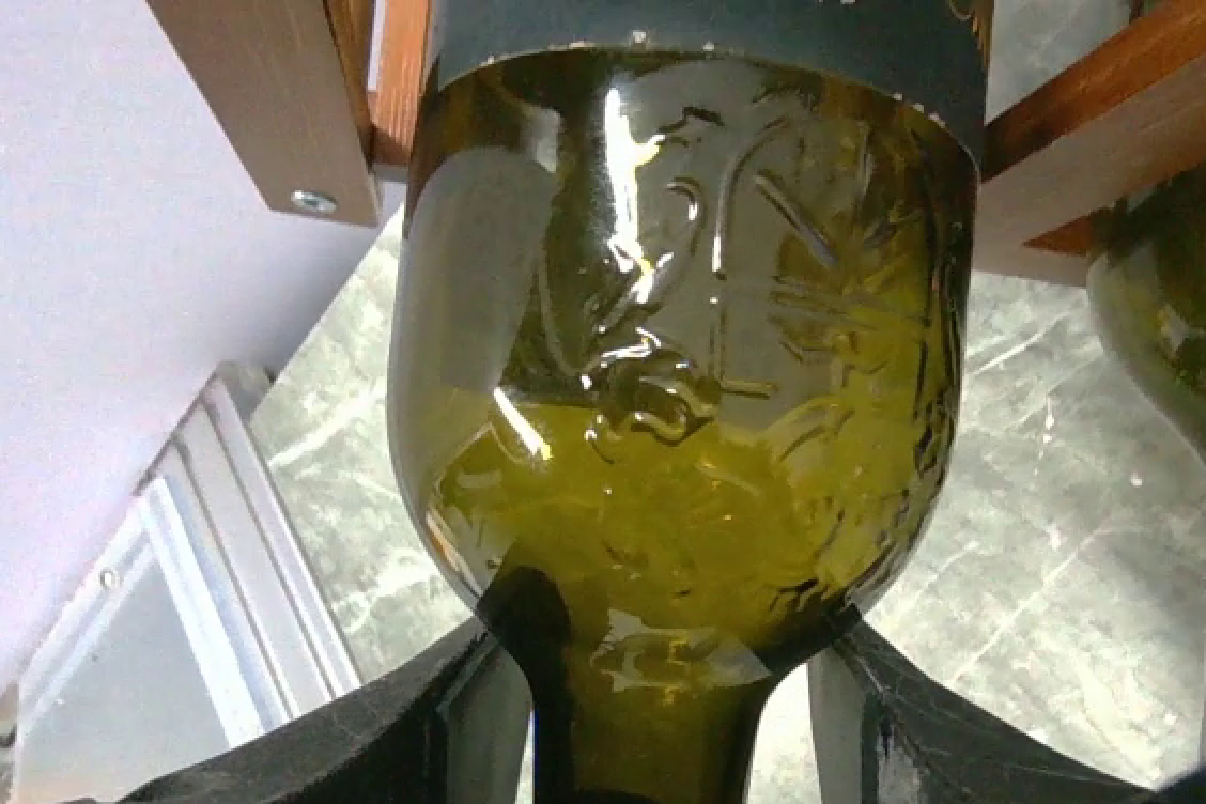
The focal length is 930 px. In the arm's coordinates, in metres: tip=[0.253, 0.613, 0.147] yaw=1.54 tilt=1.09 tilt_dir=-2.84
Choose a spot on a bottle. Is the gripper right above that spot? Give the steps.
Bottle: pixel (676, 351)
Spot straight below the gripper: (937, 625)
Gap right in the picture ≈ 0.031 m (measured parallel to the ground, though from here the point appears left of the landing spot)
Gap up in the picture ≈ 0.028 m
Picture right, in the arm's axes = (cos(yaw), sin(yaw)) = (cos(1.54), sin(1.54)) = (0.031, 1.000)
Picture up, in the arm's axes = (-sin(yaw), cos(yaw)) = (-1.000, 0.031)
Move = gap right × picture right + gap up × picture up = 0.031 × (0.031, 1.000) + 0.028 × (-1.000, 0.031) = (-0.027, 0.032) m
Target = tip + move = (0.253, 0.613) + (-0.027, 0.032) = (0.226, 0.645) m
Length of the move = √((-0.027)² + 0.032²) = 0.042 m
Lined up (within 0.02 m)? 0.042 ≥ 0.02, so no
